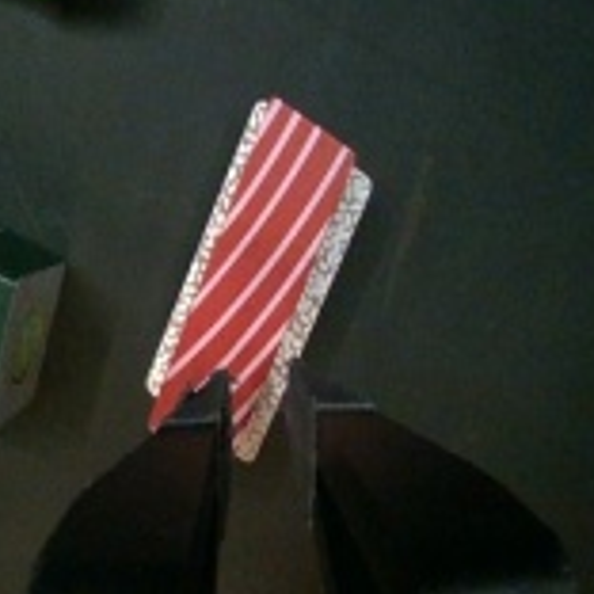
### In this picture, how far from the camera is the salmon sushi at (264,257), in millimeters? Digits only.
157

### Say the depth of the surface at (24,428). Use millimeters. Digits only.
188

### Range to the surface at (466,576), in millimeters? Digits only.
74

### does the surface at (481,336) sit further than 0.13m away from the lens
Yes

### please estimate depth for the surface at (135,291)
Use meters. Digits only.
0.18

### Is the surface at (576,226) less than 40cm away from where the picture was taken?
Yes

